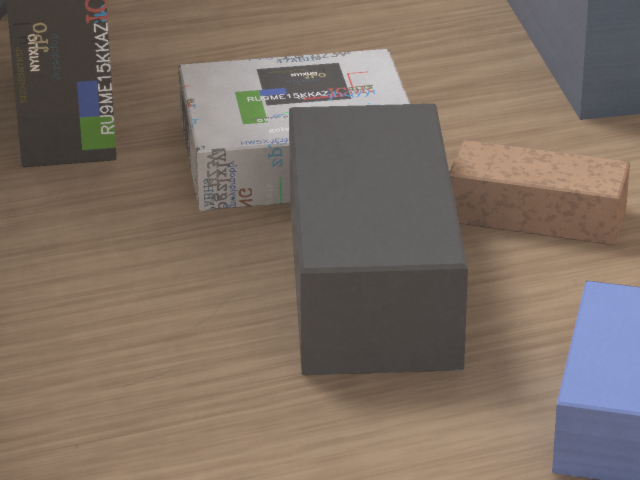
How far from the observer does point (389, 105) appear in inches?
30.72

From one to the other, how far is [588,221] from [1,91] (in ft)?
0.859

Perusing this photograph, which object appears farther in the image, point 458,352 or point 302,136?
point 302,136

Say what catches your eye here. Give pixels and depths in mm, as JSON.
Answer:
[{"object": "box", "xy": [540, 191], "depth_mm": 774}]

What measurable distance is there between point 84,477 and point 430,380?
0.123m

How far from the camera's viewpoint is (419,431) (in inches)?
26.93

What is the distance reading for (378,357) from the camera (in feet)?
2.318

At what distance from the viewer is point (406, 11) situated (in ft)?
3.097

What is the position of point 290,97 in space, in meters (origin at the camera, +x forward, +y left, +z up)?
(0.821, 0.012, 0.056)

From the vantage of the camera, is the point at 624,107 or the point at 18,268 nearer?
the point at 18,268

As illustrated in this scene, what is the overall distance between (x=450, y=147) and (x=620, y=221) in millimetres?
87

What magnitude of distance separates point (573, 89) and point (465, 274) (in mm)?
196

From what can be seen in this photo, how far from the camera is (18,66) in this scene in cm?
80.4

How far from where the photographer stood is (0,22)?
3.074 ft

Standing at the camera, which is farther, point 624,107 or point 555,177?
point 624,107

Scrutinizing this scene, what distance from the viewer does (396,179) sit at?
73.5 centimetres

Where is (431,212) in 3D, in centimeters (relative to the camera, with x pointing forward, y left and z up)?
(71.6, -3.8, 0.9)

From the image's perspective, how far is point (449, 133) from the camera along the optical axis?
33.47 inches
